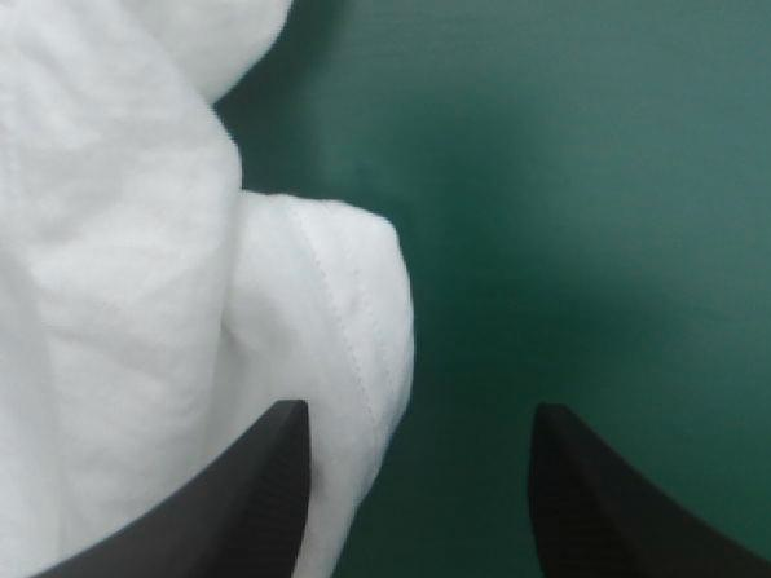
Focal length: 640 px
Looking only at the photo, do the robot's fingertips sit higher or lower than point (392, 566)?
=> The robot's fingertips are higher in the photo.
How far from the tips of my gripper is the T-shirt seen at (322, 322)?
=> I'd put it at 3 cm.
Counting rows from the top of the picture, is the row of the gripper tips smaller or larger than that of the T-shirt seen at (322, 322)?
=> The row number is larger for the gripper tips.
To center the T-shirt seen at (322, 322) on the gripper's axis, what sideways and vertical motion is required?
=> Move the gripper 2 cm left and 2 cm up.
